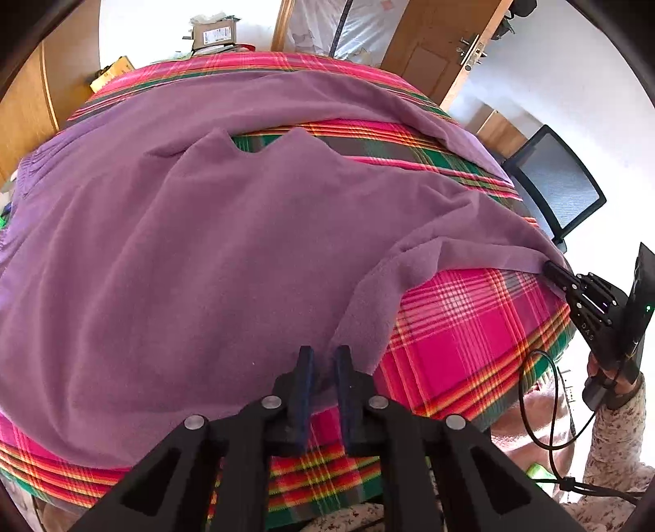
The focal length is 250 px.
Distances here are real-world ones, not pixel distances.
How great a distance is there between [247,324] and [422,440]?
9.7cm

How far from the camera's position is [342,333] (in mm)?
130

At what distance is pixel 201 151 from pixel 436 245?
0.626 ft

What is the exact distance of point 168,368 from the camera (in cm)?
10.3

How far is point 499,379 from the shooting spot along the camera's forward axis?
0.492ft

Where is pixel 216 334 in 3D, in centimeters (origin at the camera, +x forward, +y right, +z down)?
(11.7, -5.5, 2.4)

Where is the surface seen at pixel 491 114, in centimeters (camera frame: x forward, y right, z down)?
(84.4, 85.7, -89.2)

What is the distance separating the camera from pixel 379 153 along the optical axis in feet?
0.749

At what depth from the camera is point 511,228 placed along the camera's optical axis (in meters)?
0.210

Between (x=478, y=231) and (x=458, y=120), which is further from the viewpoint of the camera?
(x=458, y=120)

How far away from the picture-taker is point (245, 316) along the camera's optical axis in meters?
0.126

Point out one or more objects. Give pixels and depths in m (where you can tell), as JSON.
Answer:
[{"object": "purple garment", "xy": [205, 246], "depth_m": 0.135}, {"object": "plaid-covered table", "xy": [471, 327], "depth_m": 0.162}, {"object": "wooden door", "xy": [442, 49]}, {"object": "black chair", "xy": [561, 192]}]

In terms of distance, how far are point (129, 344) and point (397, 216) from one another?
7.90 inches

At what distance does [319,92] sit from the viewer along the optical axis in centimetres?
25.0

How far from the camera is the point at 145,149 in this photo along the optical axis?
15.3 centimetres

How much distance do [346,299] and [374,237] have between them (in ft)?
0.174

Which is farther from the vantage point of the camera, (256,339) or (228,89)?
(228,89)
